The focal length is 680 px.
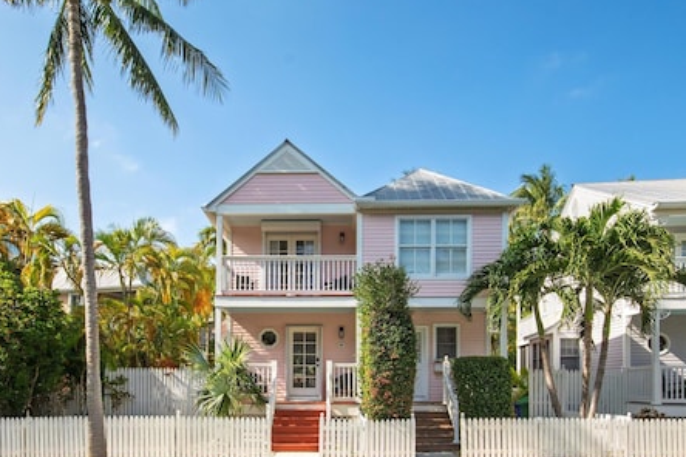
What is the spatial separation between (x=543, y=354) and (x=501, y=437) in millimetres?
2671

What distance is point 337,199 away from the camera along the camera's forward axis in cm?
1976

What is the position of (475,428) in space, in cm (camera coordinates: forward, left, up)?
(1489, -289, -436)

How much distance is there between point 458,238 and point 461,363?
456 cm

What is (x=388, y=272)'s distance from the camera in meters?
15.7

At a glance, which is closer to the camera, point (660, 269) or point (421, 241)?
point (660, 269)

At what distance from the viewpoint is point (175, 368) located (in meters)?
20.8

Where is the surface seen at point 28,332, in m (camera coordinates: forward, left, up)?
(16.37, 7.44, -2.47)

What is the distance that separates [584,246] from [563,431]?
4.10m

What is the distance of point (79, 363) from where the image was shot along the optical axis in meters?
18.2

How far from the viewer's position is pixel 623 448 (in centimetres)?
1481

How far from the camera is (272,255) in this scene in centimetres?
2074

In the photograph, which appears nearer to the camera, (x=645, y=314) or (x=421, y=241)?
(x=645, y=314)

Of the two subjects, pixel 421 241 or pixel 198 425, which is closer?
pixel 198 425

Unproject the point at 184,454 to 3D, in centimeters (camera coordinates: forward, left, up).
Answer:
(1507, 345, -494)

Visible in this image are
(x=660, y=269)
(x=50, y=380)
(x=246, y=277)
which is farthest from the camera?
(x=246, y=277)

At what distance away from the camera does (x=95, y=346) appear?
12.9m

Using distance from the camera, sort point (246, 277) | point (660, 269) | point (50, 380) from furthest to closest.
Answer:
point (246, 277) → point (50, 380) → point (660, 269)

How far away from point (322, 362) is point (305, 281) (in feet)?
9.50

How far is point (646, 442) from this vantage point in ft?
48.5

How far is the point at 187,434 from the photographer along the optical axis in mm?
15162

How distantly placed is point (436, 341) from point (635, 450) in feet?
22.1

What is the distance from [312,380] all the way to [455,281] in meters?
5.28
